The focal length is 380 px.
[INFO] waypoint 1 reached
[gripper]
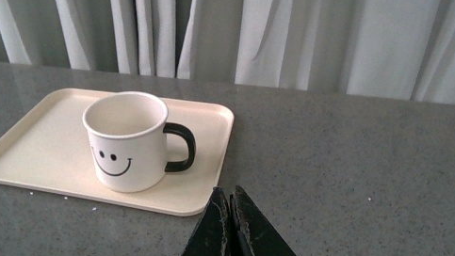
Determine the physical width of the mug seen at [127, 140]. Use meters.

0.105 metres.

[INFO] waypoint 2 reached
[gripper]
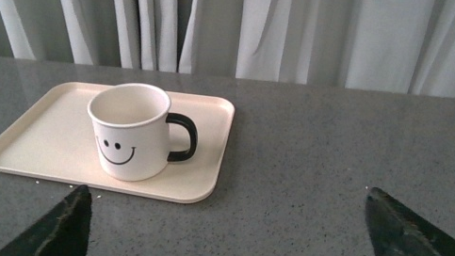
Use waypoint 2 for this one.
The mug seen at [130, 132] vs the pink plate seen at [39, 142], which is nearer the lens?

The mug.

